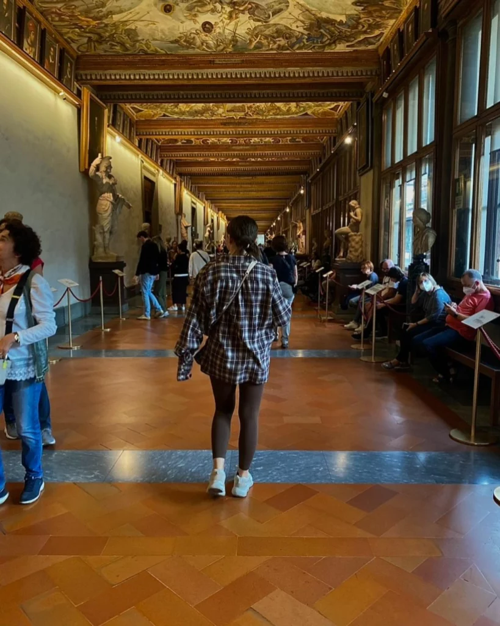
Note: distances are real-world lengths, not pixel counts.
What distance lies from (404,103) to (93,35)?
547cm

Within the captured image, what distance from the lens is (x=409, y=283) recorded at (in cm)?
655

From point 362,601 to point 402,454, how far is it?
61.9 inches

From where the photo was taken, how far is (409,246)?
8359 mm

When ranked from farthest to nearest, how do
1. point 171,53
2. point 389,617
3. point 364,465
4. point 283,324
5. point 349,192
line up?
point 349,192 > point 171,53 > point 364,465 > point 283,324 > point 389,617

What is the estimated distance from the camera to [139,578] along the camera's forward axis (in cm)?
214

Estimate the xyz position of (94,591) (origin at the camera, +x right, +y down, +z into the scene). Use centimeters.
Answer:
(-64, 114, 206)

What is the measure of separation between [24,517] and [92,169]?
346 inches

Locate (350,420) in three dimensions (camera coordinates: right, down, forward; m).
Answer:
(0.83, 0.89, 4.15)

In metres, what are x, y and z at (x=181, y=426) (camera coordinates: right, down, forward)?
(-0.54, 0.90, 3.97)

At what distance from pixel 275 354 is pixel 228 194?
2686 cm

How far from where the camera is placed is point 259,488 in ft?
9.71

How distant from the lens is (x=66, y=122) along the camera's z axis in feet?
31.1

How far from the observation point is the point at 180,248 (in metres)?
10.8

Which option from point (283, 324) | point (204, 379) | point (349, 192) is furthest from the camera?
point (349, 192)

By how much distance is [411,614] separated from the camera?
1943 mm

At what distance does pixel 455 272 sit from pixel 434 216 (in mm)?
911

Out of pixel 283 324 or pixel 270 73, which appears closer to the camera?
pixel 283 324

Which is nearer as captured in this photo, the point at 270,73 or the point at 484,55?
the point at 484,55

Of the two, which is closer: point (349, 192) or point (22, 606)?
point (22, 606)

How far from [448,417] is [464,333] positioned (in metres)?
1.03

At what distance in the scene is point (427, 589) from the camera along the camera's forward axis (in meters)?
2.08

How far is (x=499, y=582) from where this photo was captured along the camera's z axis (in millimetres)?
2121
